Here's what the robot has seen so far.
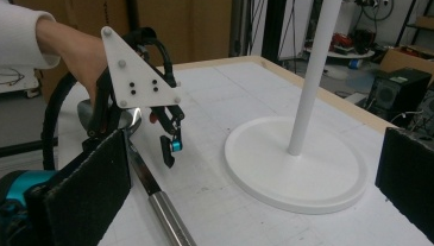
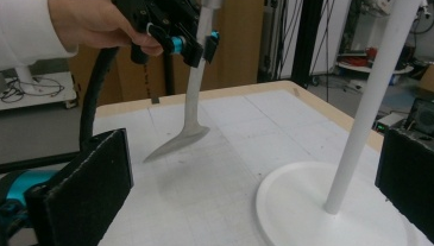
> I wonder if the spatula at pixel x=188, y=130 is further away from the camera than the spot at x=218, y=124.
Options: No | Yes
No
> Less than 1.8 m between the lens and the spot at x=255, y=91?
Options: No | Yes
Yes
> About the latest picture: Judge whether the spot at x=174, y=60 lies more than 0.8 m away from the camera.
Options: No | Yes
Yes
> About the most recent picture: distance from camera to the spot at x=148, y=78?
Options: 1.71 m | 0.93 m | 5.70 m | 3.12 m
1.71 m
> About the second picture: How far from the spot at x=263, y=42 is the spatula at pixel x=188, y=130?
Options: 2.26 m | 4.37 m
2.26 m
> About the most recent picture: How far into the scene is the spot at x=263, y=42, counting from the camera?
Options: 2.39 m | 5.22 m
2.39 m
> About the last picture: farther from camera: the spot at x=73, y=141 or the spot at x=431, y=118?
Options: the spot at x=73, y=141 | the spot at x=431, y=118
the spot at x=73, y=141
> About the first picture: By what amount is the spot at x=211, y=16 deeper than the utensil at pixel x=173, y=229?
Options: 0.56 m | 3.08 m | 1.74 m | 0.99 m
1.74 m
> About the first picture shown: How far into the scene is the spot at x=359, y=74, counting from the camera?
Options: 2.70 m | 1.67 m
2.70 m
